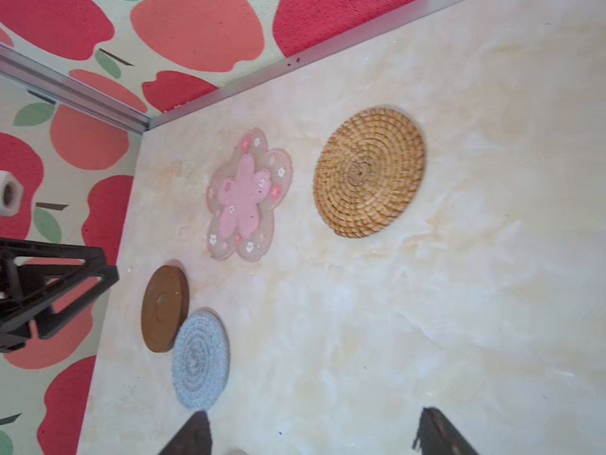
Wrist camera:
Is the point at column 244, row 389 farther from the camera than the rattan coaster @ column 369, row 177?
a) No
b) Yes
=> b
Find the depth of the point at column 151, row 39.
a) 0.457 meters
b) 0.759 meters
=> a
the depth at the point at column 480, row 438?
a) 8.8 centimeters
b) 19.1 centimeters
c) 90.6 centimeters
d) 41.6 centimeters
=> b
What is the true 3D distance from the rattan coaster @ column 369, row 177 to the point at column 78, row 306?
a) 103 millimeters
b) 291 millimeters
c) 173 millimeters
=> b
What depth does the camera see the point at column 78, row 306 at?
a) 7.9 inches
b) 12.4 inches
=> b
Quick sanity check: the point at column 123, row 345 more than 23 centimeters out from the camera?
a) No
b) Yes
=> b
